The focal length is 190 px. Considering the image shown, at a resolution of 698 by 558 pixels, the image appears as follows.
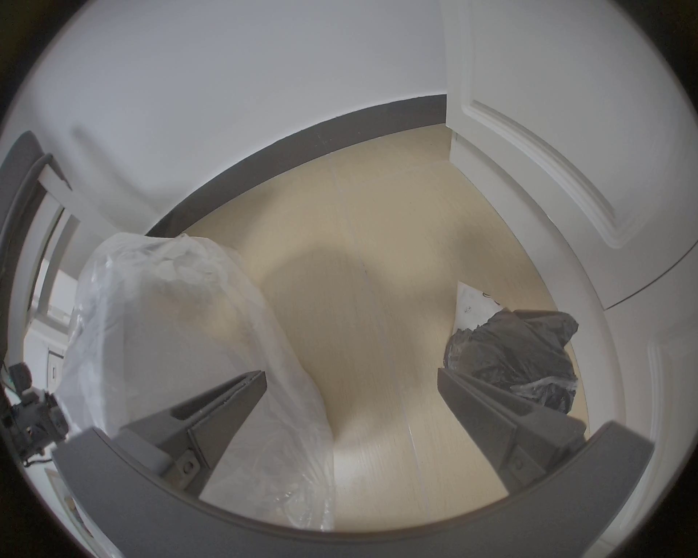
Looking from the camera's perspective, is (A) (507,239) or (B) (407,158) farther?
(B) (407,158)

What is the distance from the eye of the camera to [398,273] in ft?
0.913

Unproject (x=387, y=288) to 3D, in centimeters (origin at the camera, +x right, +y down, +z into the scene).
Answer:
(5.7, 1.3, 27.3)

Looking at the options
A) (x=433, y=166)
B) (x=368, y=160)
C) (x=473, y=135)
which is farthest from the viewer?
(x=368, y=160)

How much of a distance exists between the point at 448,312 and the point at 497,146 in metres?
0.254

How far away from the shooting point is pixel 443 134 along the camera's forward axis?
0.412 meters

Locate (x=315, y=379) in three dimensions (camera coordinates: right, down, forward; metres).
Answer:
(-0.047, 0.139, 0.244)

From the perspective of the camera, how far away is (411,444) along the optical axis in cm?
17.8

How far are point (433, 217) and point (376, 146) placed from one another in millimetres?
299

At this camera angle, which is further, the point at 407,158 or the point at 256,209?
the point at 256,209

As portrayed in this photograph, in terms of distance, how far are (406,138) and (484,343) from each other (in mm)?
551

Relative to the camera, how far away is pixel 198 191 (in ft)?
1.516

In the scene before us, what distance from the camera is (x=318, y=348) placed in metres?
0.262

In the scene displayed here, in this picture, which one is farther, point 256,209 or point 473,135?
point 256,209

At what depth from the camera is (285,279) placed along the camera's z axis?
1.077ft

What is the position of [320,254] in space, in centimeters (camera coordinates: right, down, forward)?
(-5.0, -4.5, 33.1)

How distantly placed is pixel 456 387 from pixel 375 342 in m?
0.175

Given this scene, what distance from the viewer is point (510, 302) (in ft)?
0.703

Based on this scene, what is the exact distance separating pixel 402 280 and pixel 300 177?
40.1cm

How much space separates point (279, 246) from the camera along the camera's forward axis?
369mm

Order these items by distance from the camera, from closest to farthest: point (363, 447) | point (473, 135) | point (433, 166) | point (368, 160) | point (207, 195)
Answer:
point (363, 447) → point (473, 135) → point (433, 166) → point (368, 160) → point (207, 195)

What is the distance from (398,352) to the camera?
0.761 ft

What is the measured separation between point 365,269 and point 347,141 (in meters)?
0.416
